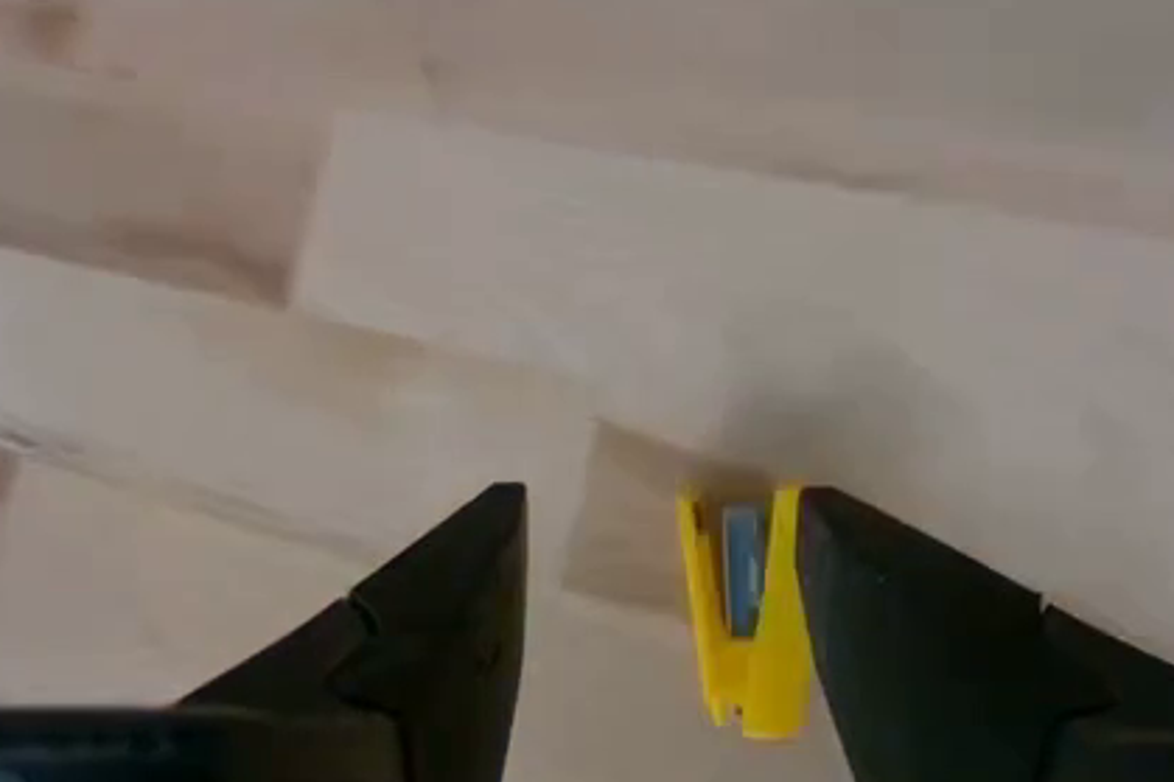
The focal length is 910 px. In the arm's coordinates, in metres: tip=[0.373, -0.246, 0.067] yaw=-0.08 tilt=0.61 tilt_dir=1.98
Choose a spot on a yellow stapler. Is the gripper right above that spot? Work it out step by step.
Yellow stapler: at (746, 609)
Spot straight below the gripper: (736, 547)
Error right in the picture ≈ 0.001 m
Error up in the picture ≈ -0.010 m
Picture right, in the arm's axes = (cos(yaw), sin(yaw)) = (cos(-0.08), sin(-0.08)) = (0.997, -0.080)
Picture up, in the arm's axes = (-sin(yaw), cos(yaw)) = (0.080, 0.997)
Move = error right × picture right + error up × picture up = 0.001 × (0.997, -0.080) + (-0.010) × (0.080, 0.997) = (0.000, -0.010) m
Target = tip + move = (0.373, -0.246) + (0.000, -0.010) = (0.373, -0.256) m
Length of the move = √(0.000² + (-0.010)²) = 0.010 m
Lined up (within 0.02 m)? 0.010 < 0.02, so yes
